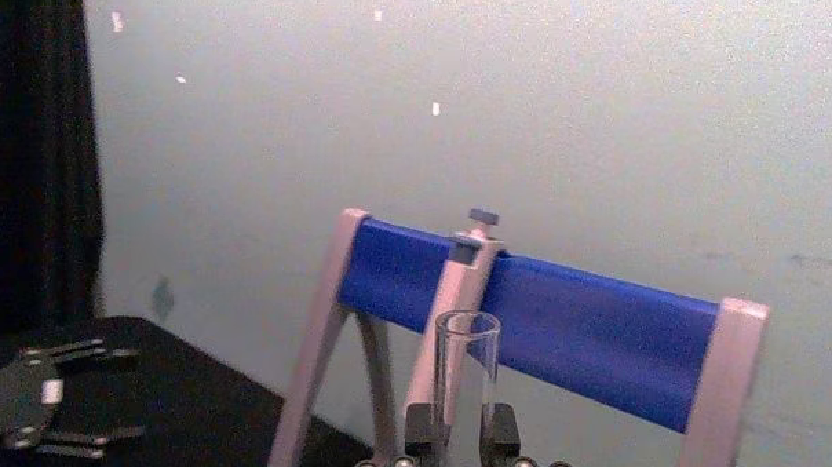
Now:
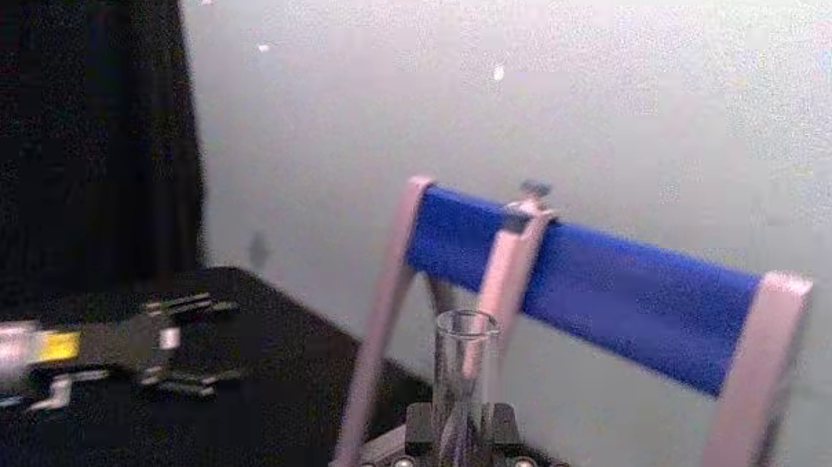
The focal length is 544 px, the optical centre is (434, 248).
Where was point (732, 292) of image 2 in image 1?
[693, 319]
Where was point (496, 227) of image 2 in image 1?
[442, 258]
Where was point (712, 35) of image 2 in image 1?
[647, 75]
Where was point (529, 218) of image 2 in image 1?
[478, 247]
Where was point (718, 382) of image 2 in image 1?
[683, 414]
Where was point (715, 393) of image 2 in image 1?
[680, 426]
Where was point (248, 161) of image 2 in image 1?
[156, 200]
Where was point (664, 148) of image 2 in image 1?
[603, 183]
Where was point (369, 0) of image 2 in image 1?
[299, 34]
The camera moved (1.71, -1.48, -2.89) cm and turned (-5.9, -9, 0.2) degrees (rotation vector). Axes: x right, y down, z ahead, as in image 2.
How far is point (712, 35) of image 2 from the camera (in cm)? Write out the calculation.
In image 1: (647, 75)
Lens distortion: small
Without the rotation = (647, 75) rotated by (5.9, 9, -0.2) degrees = (764, -7)
Shift in x = 764 - 712 = 52 px
Pixels from centre = 764 - 434 = 330 px
Depth = (focal length · move right - pixels from centre · move ahead) / shift = (544 · 1.71 - 330 · (-2.89)) / 52 = (930.24 - (-953.7)) / 52 = 1883.94 / 52 = 36.2 cm
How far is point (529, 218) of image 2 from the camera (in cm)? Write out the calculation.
In image 1: (478, 247)
Lens distortion: small
Without the rotation = (478, 247) rotated by (5.9, 9, -0.2) degrees = (566, 190)
Shift in x = 566 - 529 = 37 px
Pixels from centre = 566 - 434 = 132 px
Depth = (focal length · move right - pixels from centre · move ahead) / shift = (544 · 1.71 - 132 · (-2.89)) / 37 = (930.24 - (-381.48)) / 37 = 1311.72 / 37 = 35.5 cm
